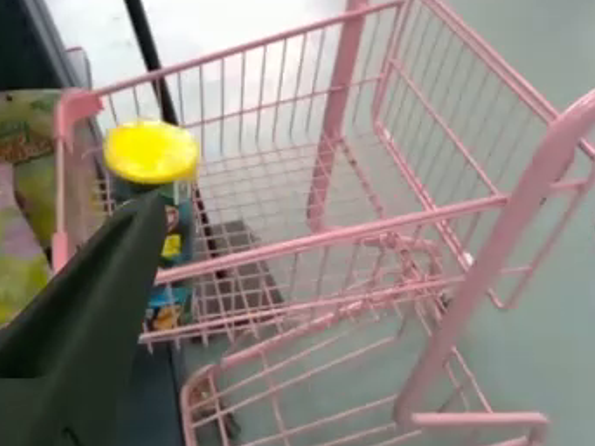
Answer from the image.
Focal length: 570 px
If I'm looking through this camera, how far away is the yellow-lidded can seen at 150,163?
42.4 cm, roughly.
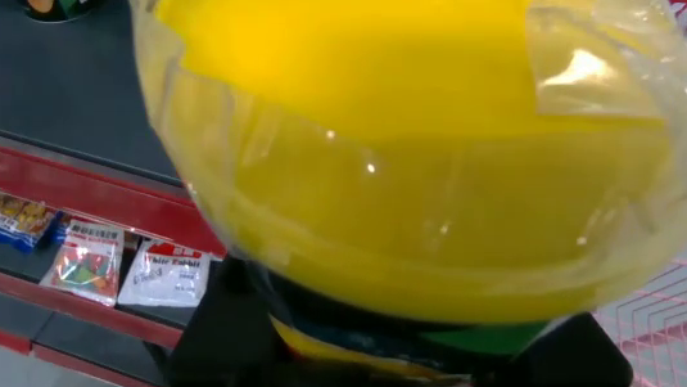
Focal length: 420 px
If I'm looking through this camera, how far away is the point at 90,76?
34.3 cm, roughly.
